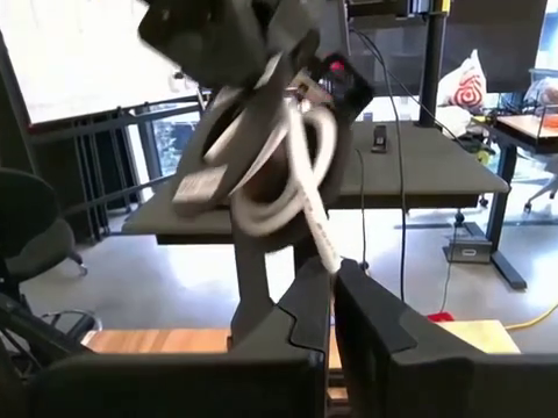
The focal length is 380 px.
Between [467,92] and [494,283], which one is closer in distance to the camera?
[494,283]

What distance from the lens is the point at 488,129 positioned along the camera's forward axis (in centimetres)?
203.4

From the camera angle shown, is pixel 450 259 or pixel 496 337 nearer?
pixel 496 337

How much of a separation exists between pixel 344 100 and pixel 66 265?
103.64 inches

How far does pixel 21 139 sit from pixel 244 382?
2.723 meters

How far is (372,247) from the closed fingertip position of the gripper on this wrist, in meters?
2.401

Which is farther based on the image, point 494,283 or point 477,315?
point 494,283

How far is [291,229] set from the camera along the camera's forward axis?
13.2 centimetres

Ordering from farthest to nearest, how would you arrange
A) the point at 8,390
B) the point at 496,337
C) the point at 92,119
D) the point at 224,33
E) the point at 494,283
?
1. the point at 92,119
2. the point at 494,283
3. the point at 496,337
4. the point at 8,390
5. the point at 224,33

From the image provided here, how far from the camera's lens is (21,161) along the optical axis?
2.321 m

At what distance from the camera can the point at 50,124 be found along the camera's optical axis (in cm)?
223.7

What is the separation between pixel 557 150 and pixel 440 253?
35.89 inches

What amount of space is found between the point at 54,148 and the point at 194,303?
133.5 cm

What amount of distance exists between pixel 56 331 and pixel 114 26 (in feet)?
7.819

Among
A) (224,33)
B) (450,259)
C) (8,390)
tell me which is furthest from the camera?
(450,259)

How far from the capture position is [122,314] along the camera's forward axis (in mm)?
1928

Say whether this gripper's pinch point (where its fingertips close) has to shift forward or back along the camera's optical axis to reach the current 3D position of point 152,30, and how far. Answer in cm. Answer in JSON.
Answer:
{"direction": "forward", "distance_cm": 5.8}

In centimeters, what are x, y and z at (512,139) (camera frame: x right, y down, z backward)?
(116.7, -34.6, -181.3)

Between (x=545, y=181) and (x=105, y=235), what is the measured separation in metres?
3.351

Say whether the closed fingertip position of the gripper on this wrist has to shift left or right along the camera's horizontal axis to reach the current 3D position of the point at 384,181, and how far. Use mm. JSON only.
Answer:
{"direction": "right", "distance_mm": 196}

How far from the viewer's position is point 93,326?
71.78 inches

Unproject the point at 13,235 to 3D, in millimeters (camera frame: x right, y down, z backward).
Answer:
(-790, 78, -1143)

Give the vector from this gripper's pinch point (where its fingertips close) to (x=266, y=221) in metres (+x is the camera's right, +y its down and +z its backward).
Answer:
(-0.020, -0.014, -0.028)

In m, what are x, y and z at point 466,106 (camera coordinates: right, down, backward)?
(1.339, -0.732, -2.600)

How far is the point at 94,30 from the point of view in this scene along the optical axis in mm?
2277

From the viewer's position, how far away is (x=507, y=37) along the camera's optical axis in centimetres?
270.4

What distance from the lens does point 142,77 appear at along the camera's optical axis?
100.78 inches
